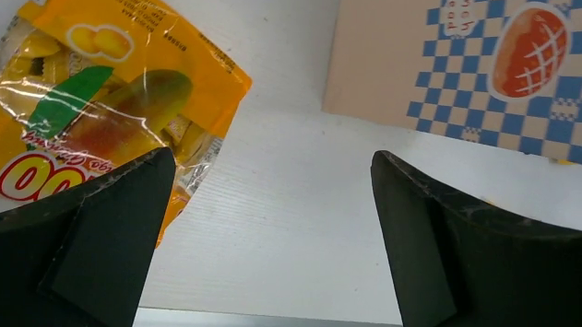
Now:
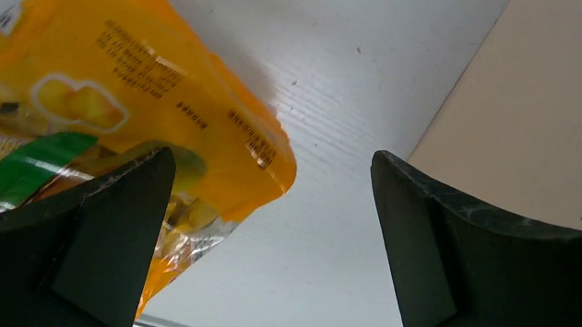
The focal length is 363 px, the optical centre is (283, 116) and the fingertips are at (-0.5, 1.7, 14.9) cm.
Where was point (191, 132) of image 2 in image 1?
[176, 55]
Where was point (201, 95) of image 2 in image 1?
[179, 25]
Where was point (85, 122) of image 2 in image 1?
[104, 53]
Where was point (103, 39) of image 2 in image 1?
out of view
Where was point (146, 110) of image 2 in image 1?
[144, 42]
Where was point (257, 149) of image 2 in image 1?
[222, 59]
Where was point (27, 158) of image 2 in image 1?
[59, 98]
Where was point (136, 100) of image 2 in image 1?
[138, 33]
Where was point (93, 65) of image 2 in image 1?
[107, 11]
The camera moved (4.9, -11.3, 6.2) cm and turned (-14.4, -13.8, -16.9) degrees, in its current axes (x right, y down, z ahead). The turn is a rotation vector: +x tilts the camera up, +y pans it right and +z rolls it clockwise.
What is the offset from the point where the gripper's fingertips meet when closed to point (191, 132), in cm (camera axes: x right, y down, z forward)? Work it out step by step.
Same point in image 1: (176, 55)
Lens distortion: small
With the camera's turn undone = (176, 55) rotated by (14.4, 13.8, 16.9) degrees = (298, -58)
Parallax in y = -58 - 132 = -190 px
Pixels from centre = -58 - 116 = -174 px
Depth = (focal length × move down - pixels from centre × move ahead) / parallax = (363 × (-11.3) - (-174) × 6.2) / (-190) = (-4101.9 - (-1078.8)) / (-190) = -3023.1 / (-190) = 15.9 cm
Right of the camera = (x - centre x) × depth / focal length = (191 - 283) × 15.9 / 363 = -4.0 cm
Down from the camera = (y - centre y) × depth / focal length = (132 - 116) × 15.9 / 363 = 0.7 cm
From the fingertips = (right, down, depth) - fingertips = (-4.0, 0.7, 15.9) - (-0.5, 1.7, 14.9) = (-3.5, -1.0, 1.0) cm
Between the fingers? maybe
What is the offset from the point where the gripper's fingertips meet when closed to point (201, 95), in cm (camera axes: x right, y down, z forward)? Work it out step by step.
Same point in image 1: (179, 25)
Lens distortion: small
With the camera's turn undone = (179, 25) rotated by (14.4, 13.8, 16.9) degrees = (309, -92)
Parallax in y = -92 - 95 = -187 px
Pixels from centre = -92 - 116 = -208 px
Depth = (focal length × move down - pixels from centre × move ahead) / parallax = (363 × (-11.3) - (-208) × 6.2) / (-187) = (-4101.9 - (-1289.6)) / (-187) = -2812.3 / (-187) = 15.0 cm
Right of the camera = (x - centre x) × depth / focal length = (201 - 283) × 15.0 / 363 = -3.4 cm
Down from the camera = (y - centre y) × depth / focal length = (95 - 116) × 15.0 / 363 = -0.9 cm
From the fingertips = (right, down, depth) - fingertips = (-3.4, -0.9, 15.0) - (-0.5, 1.7, 14.9) = (-2.9, -2.6, 0.1) cm
Between the fingers? no
